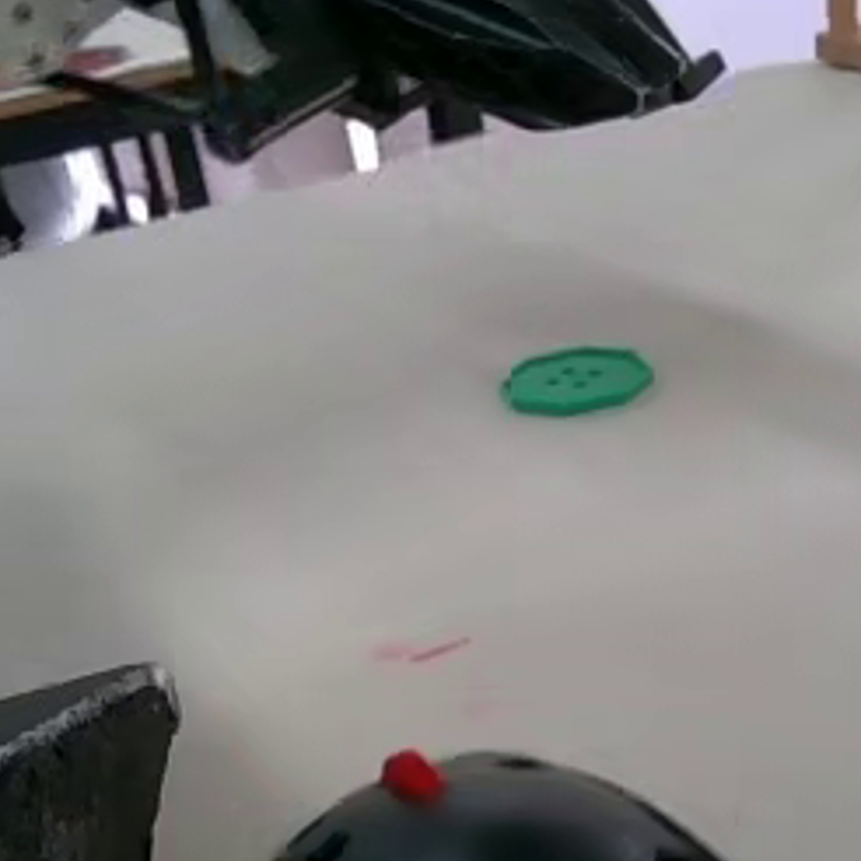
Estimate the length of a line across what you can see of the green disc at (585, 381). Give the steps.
True span ≈ 4.6 cm
Endpoints: (505, 381), (649, 381)
Span in pixels = 649 - 505 = 144 px
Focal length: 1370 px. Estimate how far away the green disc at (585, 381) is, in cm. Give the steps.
Distance = focal length · true span / span in pixels = 1370 · 4.6 / 144 = 43.8 cm
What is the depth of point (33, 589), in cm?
36.4
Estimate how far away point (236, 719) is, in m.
0.298
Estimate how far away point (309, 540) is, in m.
0.368
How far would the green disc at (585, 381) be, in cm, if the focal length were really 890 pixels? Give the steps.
Distance = focal length · true span / span in pixels = 890 · 4.6 / 144 = 28.4 cm
